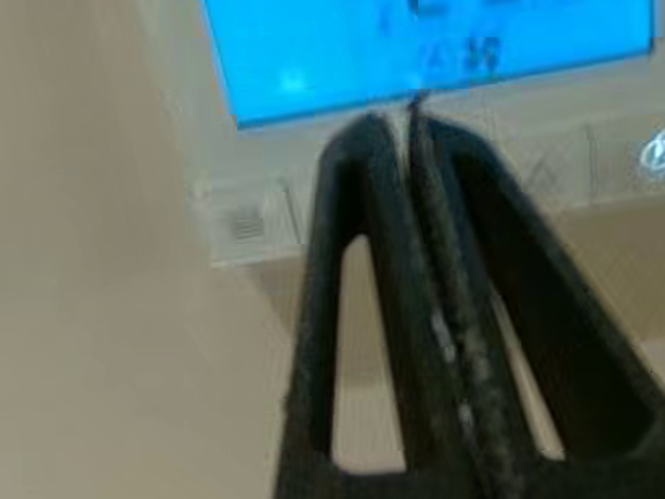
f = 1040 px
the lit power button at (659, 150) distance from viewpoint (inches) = 6.4
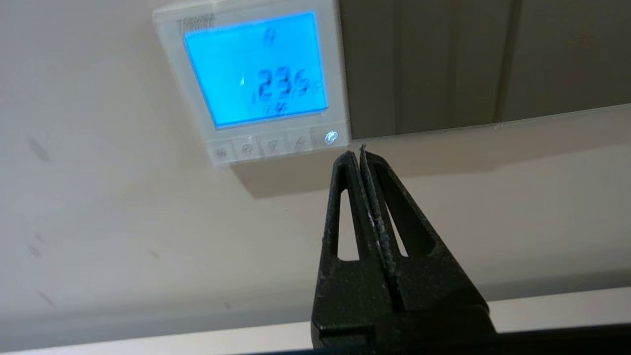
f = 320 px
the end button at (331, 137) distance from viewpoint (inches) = 7.2
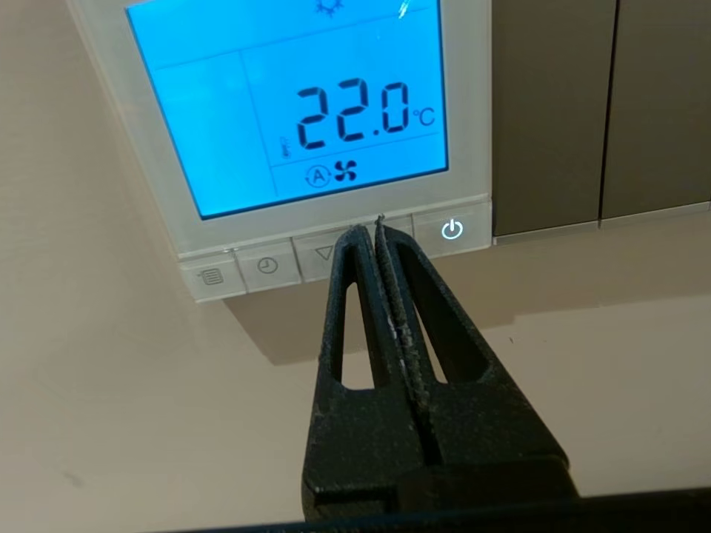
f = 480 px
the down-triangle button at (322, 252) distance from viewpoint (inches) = 5.0
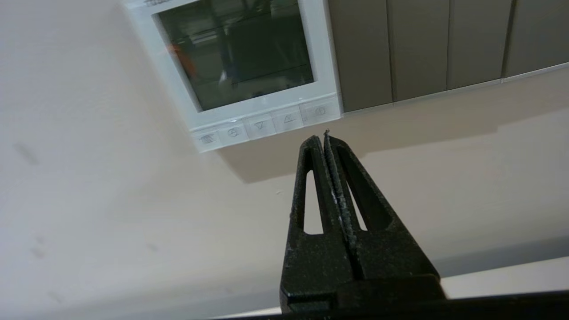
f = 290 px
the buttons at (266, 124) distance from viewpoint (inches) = 6.3
